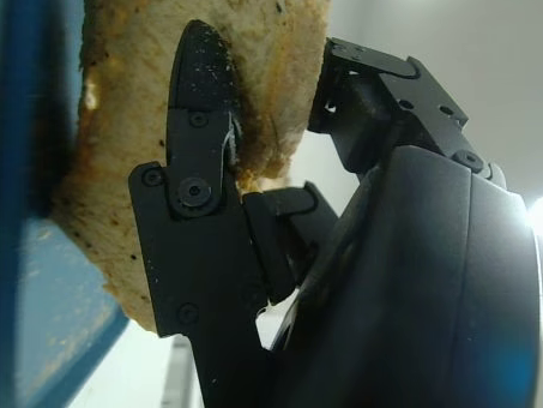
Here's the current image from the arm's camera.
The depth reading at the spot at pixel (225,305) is 7.3 cm.
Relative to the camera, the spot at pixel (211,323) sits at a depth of 7.2 cm.
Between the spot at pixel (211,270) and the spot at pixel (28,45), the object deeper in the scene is the spot at pixel (28,45).
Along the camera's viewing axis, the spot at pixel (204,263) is 7.6 cm out.
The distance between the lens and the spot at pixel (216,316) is 7.2 cm.
